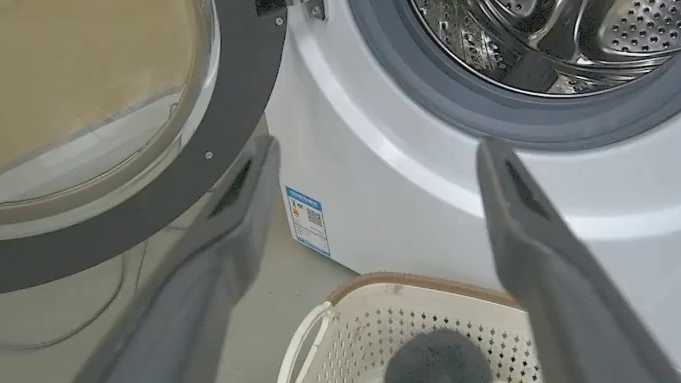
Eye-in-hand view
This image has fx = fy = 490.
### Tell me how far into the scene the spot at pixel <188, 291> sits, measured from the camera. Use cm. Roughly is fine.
8 centimeters.

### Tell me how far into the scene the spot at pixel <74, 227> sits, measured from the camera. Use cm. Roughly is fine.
45 centimeters.

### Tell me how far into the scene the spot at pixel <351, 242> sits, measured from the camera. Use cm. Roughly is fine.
68 centimeters.

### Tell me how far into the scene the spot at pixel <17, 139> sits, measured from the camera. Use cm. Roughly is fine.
37 centimeters.

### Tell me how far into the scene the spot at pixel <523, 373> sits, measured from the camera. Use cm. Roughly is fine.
57 centimeters.

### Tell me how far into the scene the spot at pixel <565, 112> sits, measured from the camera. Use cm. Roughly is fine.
41 centimeters.

